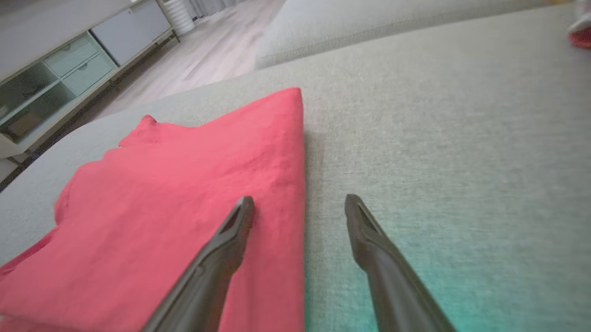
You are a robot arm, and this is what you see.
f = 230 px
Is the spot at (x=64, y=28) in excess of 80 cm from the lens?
yes
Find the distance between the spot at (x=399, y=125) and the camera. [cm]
Its depth is about 15.1 cm.
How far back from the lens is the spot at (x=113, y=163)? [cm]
16.4 cm, roughly.
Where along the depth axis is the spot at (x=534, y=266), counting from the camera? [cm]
I'd estimate 8.7 cm.
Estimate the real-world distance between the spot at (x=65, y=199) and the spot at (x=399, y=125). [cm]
Around 26.6 cm, point to point.
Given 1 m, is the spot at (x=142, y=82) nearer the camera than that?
no
